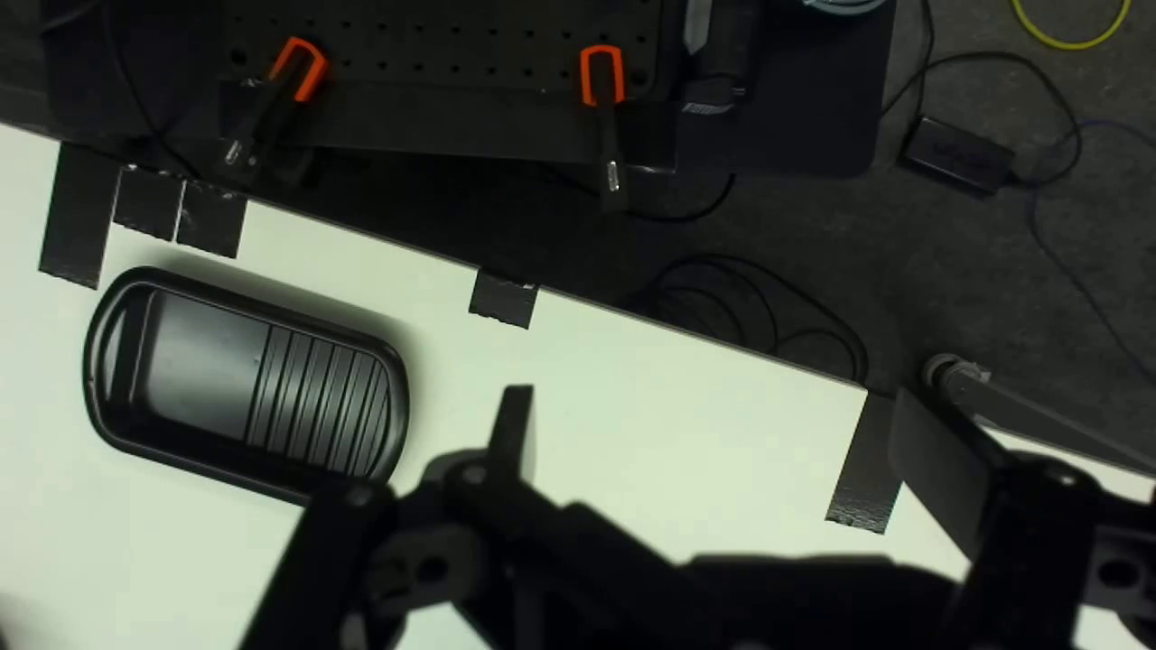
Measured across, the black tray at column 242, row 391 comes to 0.150 m.
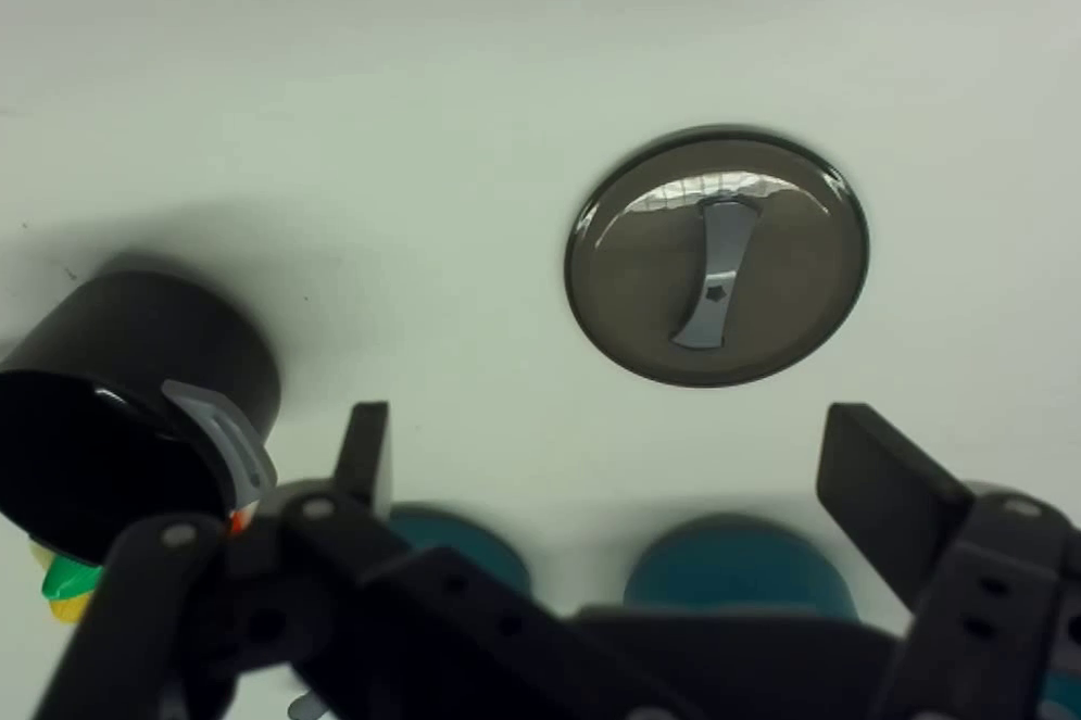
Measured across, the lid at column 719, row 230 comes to 0.113 m.
